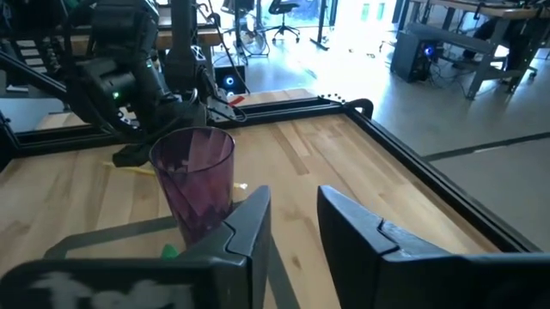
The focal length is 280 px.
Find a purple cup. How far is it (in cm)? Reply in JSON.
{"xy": [192, 154], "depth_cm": 33.9}
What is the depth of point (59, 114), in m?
0.68
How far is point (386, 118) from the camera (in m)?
2.47
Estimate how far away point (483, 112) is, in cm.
259.0
